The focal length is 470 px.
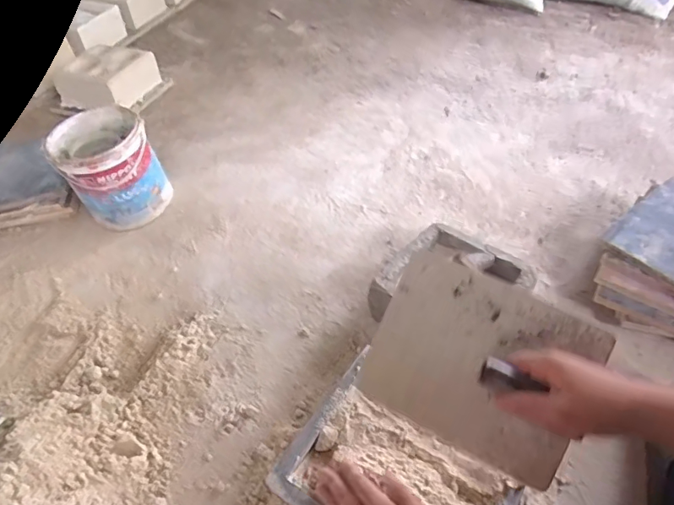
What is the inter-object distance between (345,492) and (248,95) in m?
1.103

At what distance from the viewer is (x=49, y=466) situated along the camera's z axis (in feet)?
2.033

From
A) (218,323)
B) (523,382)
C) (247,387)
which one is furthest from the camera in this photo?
(218,323)

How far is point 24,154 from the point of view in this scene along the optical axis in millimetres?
1069

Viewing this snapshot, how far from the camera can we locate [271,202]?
3.268ft

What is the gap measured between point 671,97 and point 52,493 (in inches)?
63.80

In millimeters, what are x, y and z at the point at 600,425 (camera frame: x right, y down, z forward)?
(207, 136, 373)

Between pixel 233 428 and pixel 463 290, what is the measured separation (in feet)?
1.354

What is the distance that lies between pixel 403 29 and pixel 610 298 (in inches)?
43.38

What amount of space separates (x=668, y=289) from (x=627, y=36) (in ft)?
3.944

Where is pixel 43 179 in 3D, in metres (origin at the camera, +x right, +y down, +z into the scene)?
(-0.626, -0.156, 1.011)

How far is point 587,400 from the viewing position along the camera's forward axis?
1.233 feet

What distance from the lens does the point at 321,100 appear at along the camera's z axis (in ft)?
4.155

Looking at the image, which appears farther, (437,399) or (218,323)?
(218,323)

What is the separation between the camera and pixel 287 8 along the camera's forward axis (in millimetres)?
1744

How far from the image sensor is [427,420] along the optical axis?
47.8 cm

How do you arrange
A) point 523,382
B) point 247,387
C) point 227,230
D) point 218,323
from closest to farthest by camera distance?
point 523,382
point 247,387
point 218,323
point 227,230

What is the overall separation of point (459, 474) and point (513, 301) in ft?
0.693

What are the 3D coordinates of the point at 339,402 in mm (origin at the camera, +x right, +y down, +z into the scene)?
(4, 187, 590)

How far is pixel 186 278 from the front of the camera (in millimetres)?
894

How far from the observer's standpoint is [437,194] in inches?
40.32

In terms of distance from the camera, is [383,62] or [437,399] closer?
[437,399]

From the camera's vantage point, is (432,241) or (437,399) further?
(432,241)
